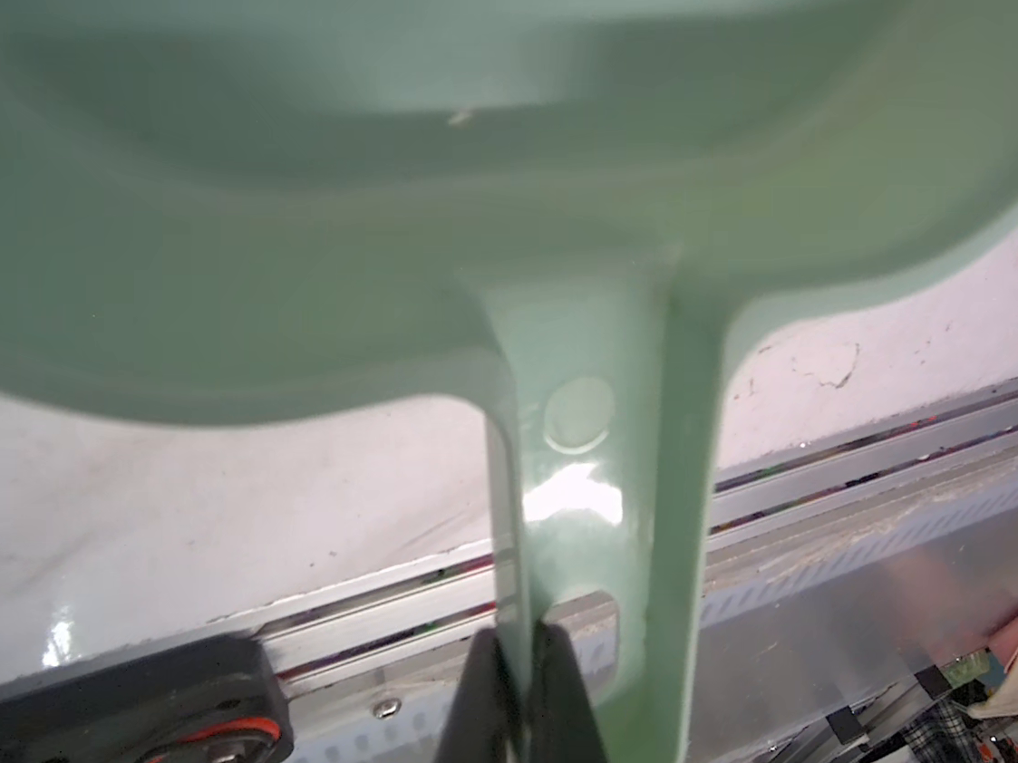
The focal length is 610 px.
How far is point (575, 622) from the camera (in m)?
0.10
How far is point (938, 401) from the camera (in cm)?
22.3
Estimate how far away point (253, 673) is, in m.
0.16
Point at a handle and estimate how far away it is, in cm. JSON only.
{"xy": [608, 350], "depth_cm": 7.4}
